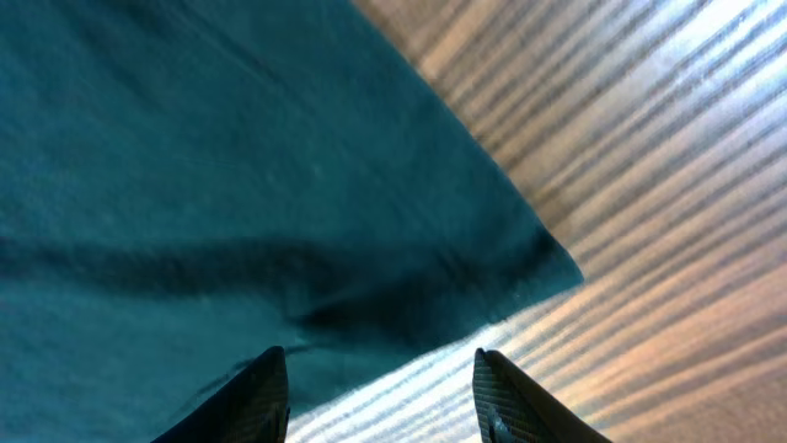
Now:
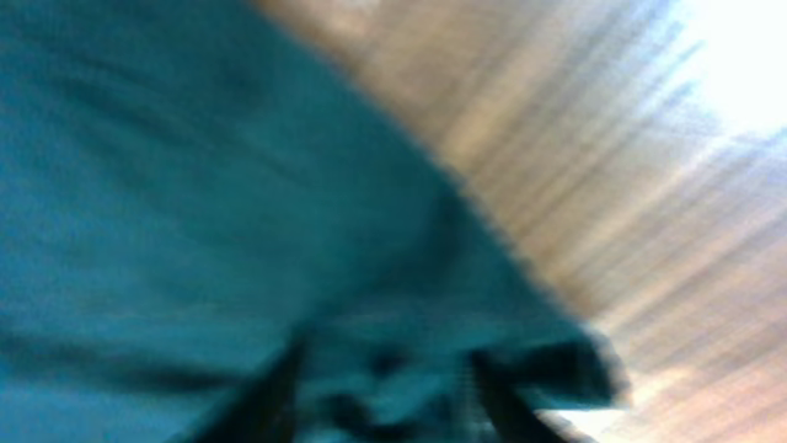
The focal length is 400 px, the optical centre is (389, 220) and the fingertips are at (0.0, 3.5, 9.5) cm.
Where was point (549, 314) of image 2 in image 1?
[522, 213]
